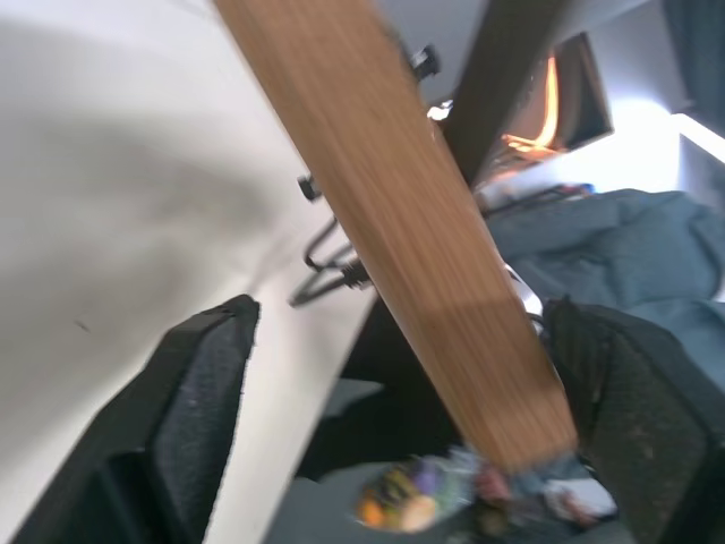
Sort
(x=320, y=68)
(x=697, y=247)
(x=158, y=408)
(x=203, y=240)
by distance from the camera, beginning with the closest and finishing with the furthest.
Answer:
(x=158, y=408) → (x=320, y=68) → (x=203, y=240) → (x=697, y=247)

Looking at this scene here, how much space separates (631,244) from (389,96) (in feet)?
3.03

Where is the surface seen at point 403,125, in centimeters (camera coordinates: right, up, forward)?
(0.8, 3.0, 8.9)

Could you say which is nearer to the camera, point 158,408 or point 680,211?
point 158,408

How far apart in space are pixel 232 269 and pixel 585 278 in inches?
29.59

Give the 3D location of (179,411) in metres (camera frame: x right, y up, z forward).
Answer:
(-0.026, -0.020, 0.063)

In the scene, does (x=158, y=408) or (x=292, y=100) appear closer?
(x=158, y=408)

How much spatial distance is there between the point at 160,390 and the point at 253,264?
268 millimetres

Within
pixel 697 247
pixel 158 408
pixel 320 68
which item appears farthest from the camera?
pixel 697 247

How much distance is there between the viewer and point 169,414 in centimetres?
6.0

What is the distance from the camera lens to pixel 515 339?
9.2 centimetres

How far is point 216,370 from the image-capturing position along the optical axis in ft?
0.25

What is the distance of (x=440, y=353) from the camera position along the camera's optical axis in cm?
9.3

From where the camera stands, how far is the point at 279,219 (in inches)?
15.01

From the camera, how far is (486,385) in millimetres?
92

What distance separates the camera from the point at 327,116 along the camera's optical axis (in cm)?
8.7

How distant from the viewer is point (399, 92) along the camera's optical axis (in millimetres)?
88

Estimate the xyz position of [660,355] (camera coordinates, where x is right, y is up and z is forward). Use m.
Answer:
(0.046, -0.013, 0.068)

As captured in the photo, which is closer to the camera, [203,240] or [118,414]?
[118,414]

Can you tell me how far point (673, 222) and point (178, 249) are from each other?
3.079 ft

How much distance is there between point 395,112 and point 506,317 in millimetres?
47

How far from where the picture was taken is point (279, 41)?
85mm
